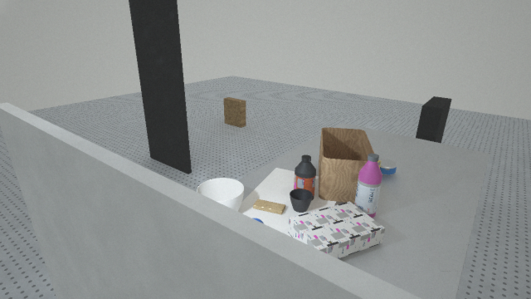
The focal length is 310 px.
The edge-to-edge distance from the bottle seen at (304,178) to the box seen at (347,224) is 11 cm.
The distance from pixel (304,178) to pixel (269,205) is 14 cm.
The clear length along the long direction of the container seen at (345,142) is 30 cm.
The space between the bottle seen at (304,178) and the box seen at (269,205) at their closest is 6 cm.
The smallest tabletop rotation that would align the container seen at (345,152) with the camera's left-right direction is 81 deg.
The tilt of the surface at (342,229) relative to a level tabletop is 0 deg.
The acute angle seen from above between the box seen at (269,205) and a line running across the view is 20 deg.
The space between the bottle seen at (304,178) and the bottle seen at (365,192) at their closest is 13 cm.
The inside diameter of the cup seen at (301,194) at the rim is 7 cm.
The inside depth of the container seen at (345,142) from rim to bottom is 14 cm.
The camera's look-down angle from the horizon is 22 deg.
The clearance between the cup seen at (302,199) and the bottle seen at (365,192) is 13 cm.
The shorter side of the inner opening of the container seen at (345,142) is 16 cm.
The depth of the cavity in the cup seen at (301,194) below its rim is 5 cm.
